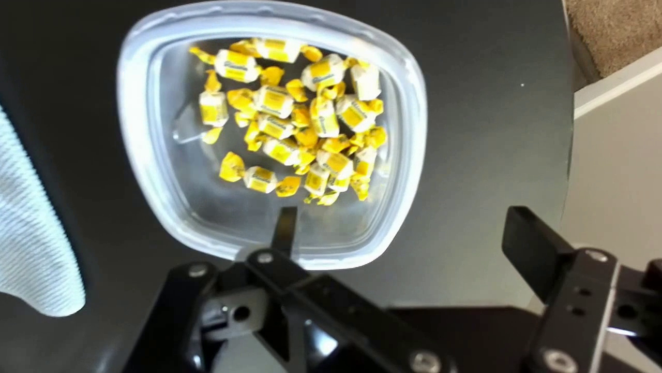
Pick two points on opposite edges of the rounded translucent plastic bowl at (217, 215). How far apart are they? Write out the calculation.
Physical span ~ 18.2 cm
Edges: (119, 114), (424, 151)
Apparent span = sqrt((424 - 119)**2 + (151 - 114)**2) = 307 px
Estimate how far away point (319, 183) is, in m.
0.285
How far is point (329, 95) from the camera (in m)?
0.243
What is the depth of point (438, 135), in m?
0.273
